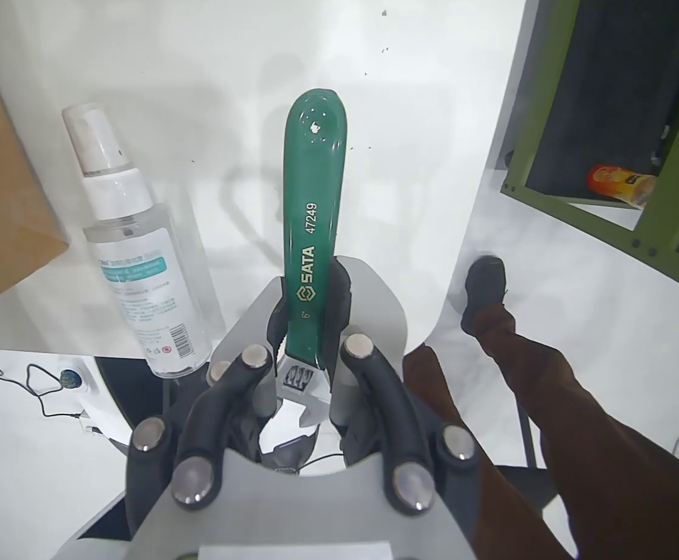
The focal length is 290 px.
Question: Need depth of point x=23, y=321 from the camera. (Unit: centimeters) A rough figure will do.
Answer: 18 centimetres

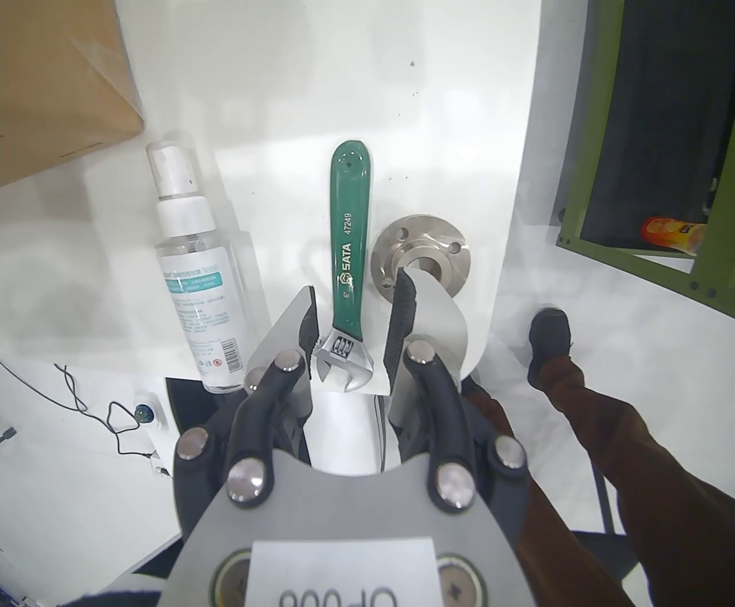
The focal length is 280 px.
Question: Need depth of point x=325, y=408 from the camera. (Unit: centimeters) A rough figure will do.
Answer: 56 centimetres

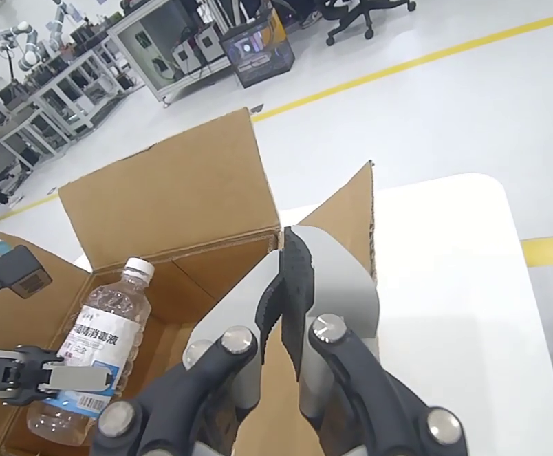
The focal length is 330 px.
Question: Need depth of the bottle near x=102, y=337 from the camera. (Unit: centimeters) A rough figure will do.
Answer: 31 centimetres

